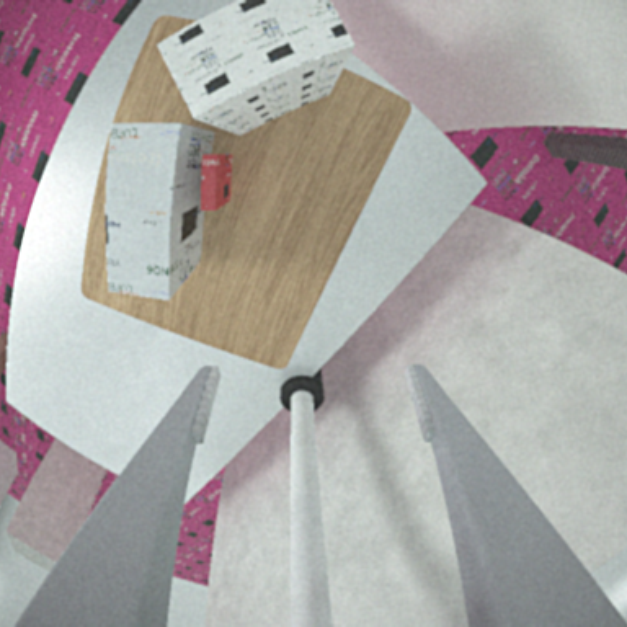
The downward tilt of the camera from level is 63°.
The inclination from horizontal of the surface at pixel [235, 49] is 0°.
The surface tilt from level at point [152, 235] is 0°.
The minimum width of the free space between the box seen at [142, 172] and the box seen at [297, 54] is 3.2 cm.
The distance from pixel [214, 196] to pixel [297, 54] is 21.3 cm.
